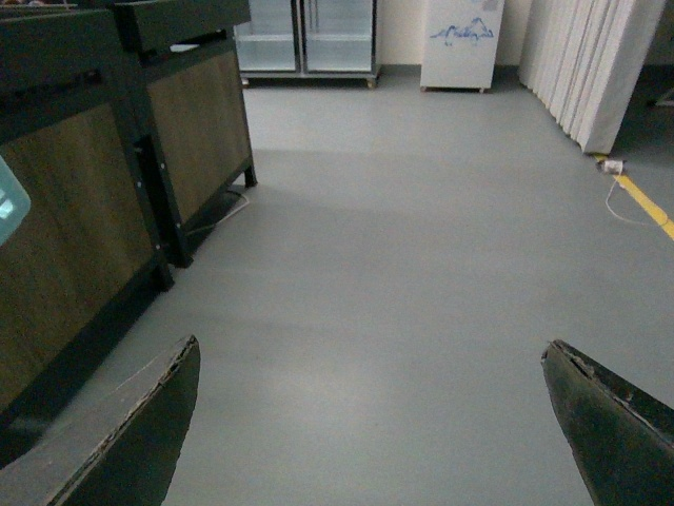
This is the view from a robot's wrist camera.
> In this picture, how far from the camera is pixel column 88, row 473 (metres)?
approx. 0.061 m
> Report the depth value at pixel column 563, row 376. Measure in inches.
approx. 3.6 in
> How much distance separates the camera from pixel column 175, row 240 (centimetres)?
approx. 127.2 cm
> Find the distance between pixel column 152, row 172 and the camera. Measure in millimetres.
approx. 1148 mm
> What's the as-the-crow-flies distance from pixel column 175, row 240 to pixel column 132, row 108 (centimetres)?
approx. 39.4 cm
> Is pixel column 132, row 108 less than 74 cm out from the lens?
no
